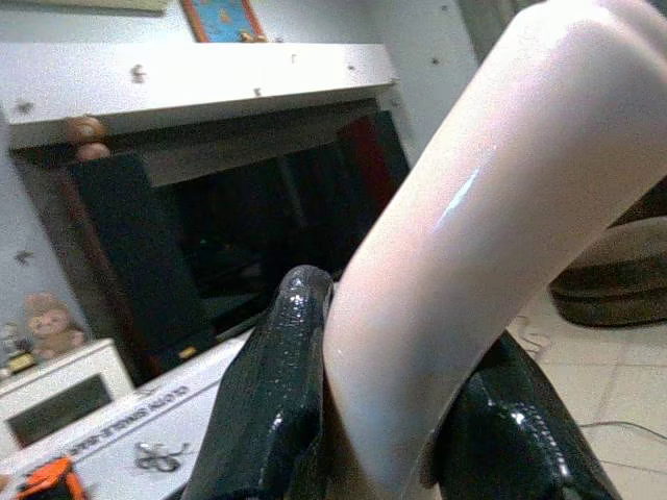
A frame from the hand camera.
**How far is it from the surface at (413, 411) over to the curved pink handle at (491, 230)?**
2.8 centimetres.

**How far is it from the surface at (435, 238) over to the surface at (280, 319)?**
2.6 centimetres.

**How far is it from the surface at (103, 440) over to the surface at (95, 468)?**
5.3 centimetres.

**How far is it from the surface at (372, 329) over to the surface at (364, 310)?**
0.3 centimetres.

